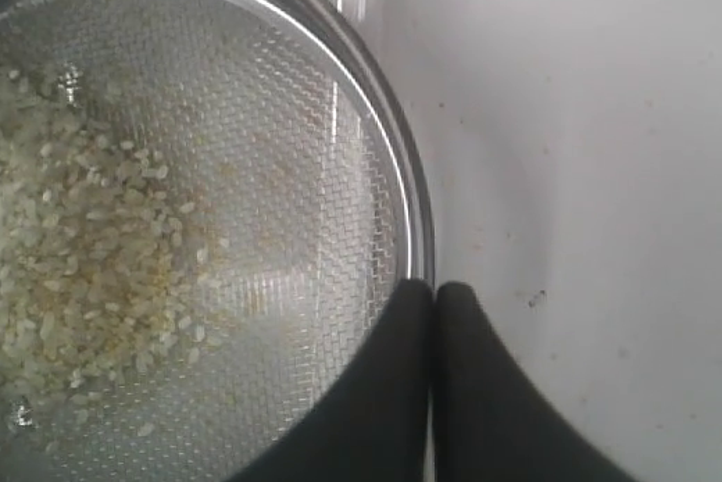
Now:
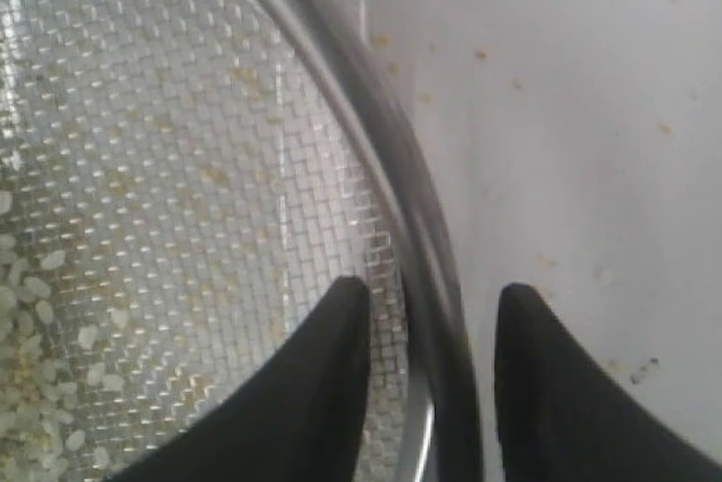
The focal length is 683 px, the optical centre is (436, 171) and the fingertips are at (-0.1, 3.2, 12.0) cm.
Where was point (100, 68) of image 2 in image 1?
[223, 100]
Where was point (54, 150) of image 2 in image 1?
[188, 149]
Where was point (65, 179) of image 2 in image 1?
[191, 166]
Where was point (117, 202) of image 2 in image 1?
[220, 180]
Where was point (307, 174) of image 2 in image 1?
[336, 166]
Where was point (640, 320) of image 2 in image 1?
[534, 266]
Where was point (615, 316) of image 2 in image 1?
[519, 263]
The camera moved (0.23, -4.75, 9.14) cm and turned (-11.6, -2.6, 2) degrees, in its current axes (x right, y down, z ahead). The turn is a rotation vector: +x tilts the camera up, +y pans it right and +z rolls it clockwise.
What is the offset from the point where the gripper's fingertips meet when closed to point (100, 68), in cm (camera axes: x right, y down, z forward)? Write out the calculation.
In image 1: (223, 100)
Lens distortion: small
Without the rotation = (223, 100) rotated by (11.6, 2.6, -2) degrees = (244, -35)
Disparity in x = 244 - 100 = 144 px
Pixels from centre = 244 - 436 = -192 px
Depth = (focal length × move right - pixels from centre × move ahead) / disparity = (683 × 0.23 - (-192) × 9.14) / 144 = (157.09 - (-1754.88)) / 144 = 1911.97 / 144 = 13.3 cm
Right of the camera = (x - centre x) × depth / focal length = (100 - 436) × 13.3 / 683 = -6.5 cm
Down from the camera = (y - centre y) × depth / focal length = (68 - 171) × 13.3 / 683 = -2.0 cm
From the fingertips = (right, down, depth) - fingertips = (-6.5, -2.0, 13.3) - (-0.1, 3.2, 12.0) = (-6.4, -5.2, 1.3) cm
Between the fingers? no
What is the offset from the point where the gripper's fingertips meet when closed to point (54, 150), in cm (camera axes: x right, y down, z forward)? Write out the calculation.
In image 1: (188, 149)
Lens distortion: small
Without the rotation = (188, 149) rotated by (11.6, 2.6, -2) degrees = (214, 18)
Disparity in x = 214 - 54 = 160 px
Pixels from centre = 214 - 436 = -222 px
Depth = (focal length × move right - pixels from centre × move ahead) / disparity = (683 × 0.23 - (-222) × 9.14) / 160 = (157.09 - (-2029.08)) / 160 = 2186.17 / 160 = 13.7 cm
Right of the camera = (x - centre x) × depth / focal length = (54 - 436) × 13.7 / 683 = -7.7 cm
Down from the camera = (y - centre y) × depth / focal length = (150 - 171) × 13.7 / 683 = -0.4 cm
From the fingertips = (right, down, depth) - fingertips = (-7.7, -0.4, 13.7) - (-0.1, 3.2, 12.0) = (-7.6, -3.6, 1.7) cm
Between the fingers? no
